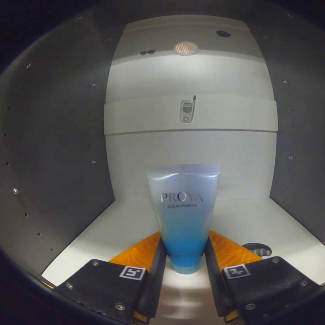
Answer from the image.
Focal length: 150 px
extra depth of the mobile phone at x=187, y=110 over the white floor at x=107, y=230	0.04 m
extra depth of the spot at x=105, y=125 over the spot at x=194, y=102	0.04 m
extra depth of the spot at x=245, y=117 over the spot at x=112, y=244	0.05 m
